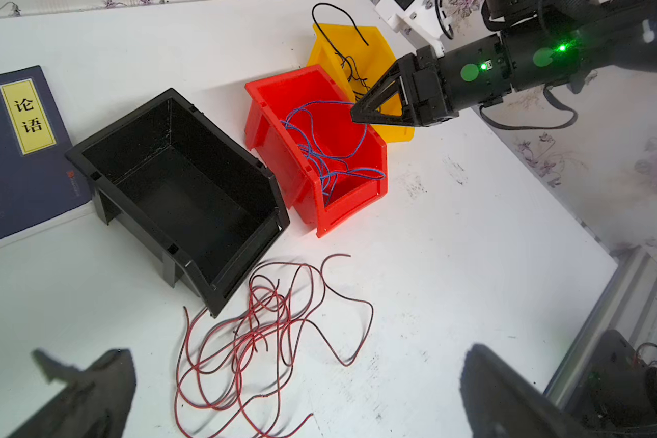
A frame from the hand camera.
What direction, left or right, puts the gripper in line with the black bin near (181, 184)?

Going by the photo, left.

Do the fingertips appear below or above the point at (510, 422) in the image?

In the image, the fingertips are above the point at (510, 422).

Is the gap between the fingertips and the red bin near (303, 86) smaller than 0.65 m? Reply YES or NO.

YES

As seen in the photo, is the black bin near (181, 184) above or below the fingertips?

In the photo, the black bin near (181, 184) is above the fingertips.

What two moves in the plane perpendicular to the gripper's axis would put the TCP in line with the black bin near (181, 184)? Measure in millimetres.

To center the black bin near (181, 184) on the tool axis, the gripper moves 133 mm to the left and 102 mm down.

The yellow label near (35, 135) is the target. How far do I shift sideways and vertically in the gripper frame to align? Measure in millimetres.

Shift 275 mm to the left and 45 mm down.

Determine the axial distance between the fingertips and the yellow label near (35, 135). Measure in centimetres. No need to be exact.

Roughly 27 cm ahead of the tips.

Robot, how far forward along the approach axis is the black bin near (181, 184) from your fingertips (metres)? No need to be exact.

Around 0.28 m to go.

